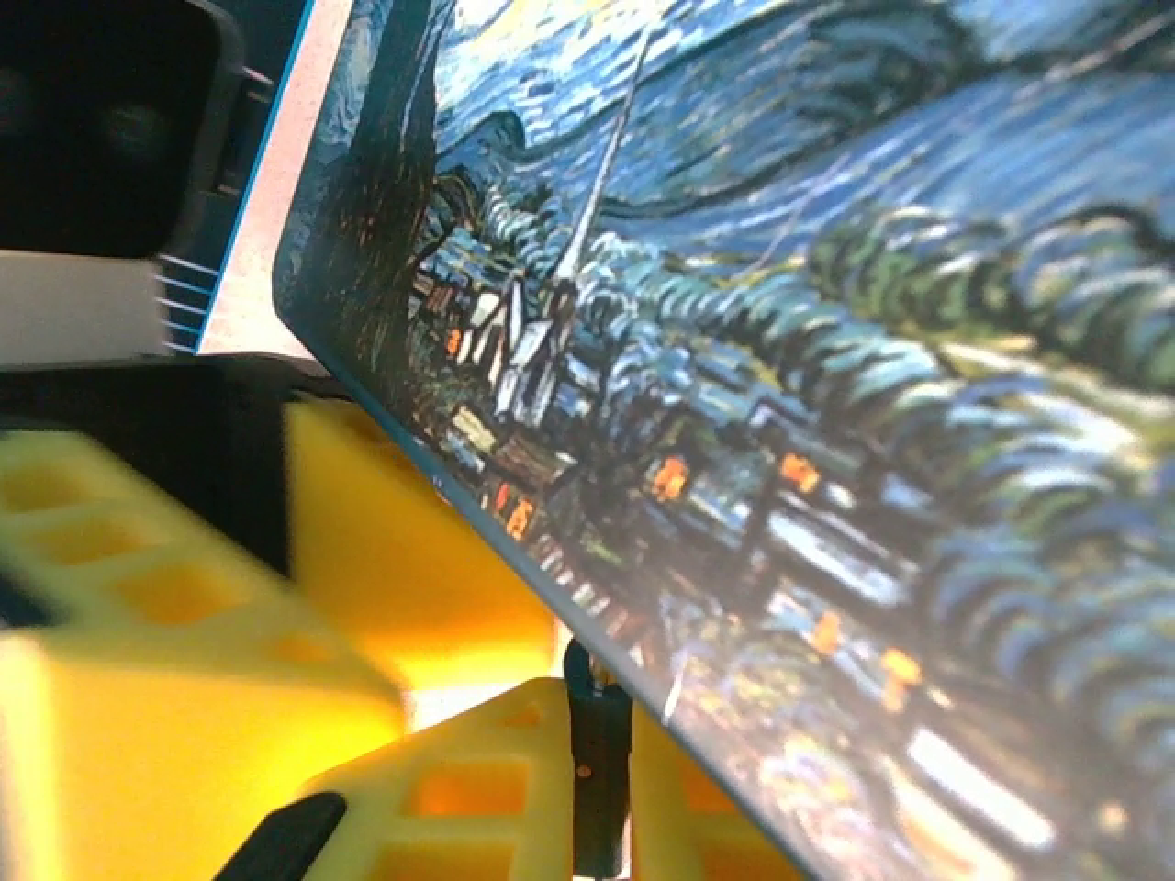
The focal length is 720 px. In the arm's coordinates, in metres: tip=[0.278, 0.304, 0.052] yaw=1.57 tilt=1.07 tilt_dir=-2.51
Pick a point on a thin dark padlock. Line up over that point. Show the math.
Thin dark padlock: pixel (599, 769)
Going straight down, the gripper lands at: (600, 714)
Error right in the picture: about 0.009 m
Error up in the picture: about -0.005 m
Picture right, in the arm's axes = (cos(yaw), sin(yaw)) = (cos(1.57), sin(1.57)) = (0.001, 1.000)
Picture up, in the arm's axes = (-sin(yaw), cos(yaw)) = (-1.000, 0.001)
Move = error right * picture right + error up * picture up = 0.009 * (0.001, 1.000) + (-0.005) * (-1.000, 0.001) = (0.005, 0.009) m
Target = tip + move = (0.278, 0.304) + (0.005, 0.009) = (0.283, 0.313) m
Length of the move = sqrt(0.005^2 + 0.009^2) = 0.010 m
Lined up to begin with (within 0.02 m)? 0.010 < 0.02, so yes
